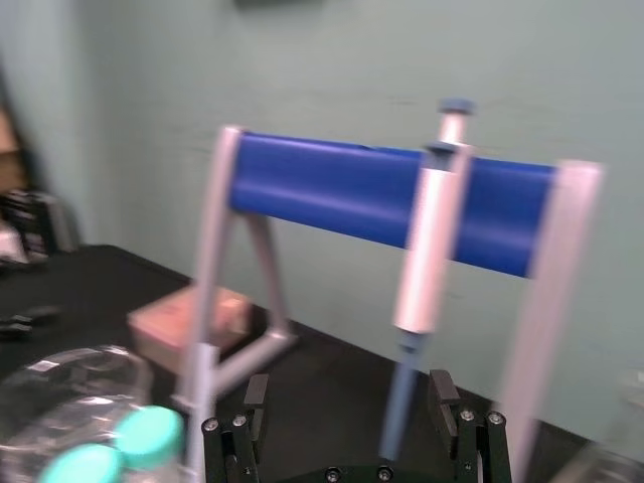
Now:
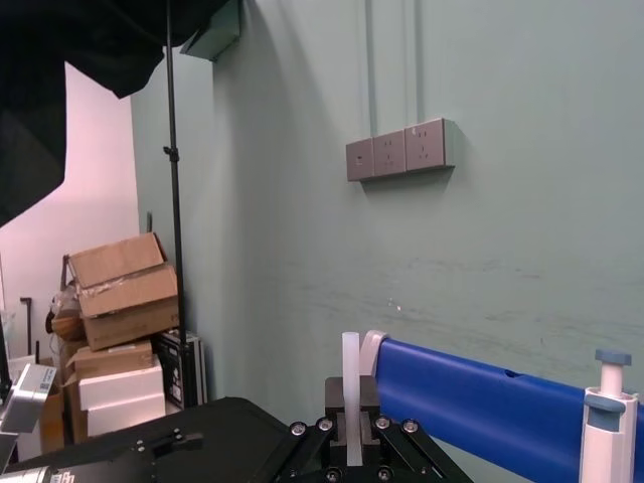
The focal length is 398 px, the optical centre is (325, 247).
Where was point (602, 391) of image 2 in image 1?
[440, 138]
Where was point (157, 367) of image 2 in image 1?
[12, 233]
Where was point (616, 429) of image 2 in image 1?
[448, 169]
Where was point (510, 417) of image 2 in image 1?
[361, 187]
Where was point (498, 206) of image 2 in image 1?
[376, 25]
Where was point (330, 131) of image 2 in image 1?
out of view
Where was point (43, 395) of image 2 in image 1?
out of view
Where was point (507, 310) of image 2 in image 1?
[378, 139]
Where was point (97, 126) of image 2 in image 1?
out of view
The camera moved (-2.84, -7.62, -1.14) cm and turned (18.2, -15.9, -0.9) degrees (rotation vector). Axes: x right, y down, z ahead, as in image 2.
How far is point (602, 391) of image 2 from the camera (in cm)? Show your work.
In image 1: (440, 138)
Lens distortion: small
Without the rotation = (440, 138) rotated by (-18.2, 15.9, 0.9) degrees = (568, 265)
Disparity in y = 265 − 391 = -126 px
Pixels from centre = 265 − 247 = 18 px
Depth = (focal length × move down − pixels from centre × move ahead) ÷ disparity = (398 × (-7.62) − 18 × (-1.14)) ÷ (-126) = (-3032.76 − (-20.52)) ÷ (-126) = -3012.24 ÷ (-126) = 23.9 cm
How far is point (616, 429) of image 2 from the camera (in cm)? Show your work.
In image 1: (448, 169)
Lens distortion: small
Without the rotation = (448, 169) rotated by (-18.2, 15.9, 0.9) degrees = (583, 299)
Disparity in y = 299 − 429 = -130 px
Pixels from centre = 299 − 247 = 52 px
Depth = (focal length × move down − pixels from centre × move ahead) ÷ disparity = (398 × (-7.62) − 52 × (-1.14)) ÷ (-130) = (-3032.76 − (-59.28)) ÷ (-130) = -2973.48 ÷ (-130) = 22.9 cm
